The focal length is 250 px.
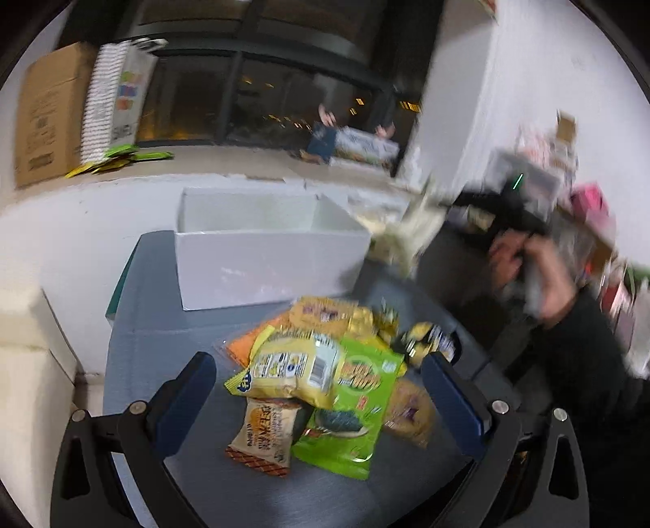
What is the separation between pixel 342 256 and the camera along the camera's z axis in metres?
0.380

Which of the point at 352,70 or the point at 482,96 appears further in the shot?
the point at 352,70

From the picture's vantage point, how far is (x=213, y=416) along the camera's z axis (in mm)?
211

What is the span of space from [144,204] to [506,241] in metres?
0.641

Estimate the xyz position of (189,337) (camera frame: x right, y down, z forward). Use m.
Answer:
(-0.168, 0.071, 0.282)

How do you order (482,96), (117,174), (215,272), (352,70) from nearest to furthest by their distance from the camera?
(215,272)
(117,174)
(482,96)
(352,70)

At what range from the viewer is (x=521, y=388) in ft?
2.241

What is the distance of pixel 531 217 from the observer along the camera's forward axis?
0.220m

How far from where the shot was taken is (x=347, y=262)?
15.53 inches

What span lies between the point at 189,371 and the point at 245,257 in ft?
0.770

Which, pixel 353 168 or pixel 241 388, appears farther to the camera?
pixel 353 168

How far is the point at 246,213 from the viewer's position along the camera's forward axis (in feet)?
1.555

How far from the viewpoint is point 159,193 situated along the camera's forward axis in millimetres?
425

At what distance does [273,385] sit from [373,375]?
10.9 cm

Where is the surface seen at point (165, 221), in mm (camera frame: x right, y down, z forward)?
(-343, -132, 468)

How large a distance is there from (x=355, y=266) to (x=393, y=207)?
21.1cm

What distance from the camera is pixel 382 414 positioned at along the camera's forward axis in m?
0.225
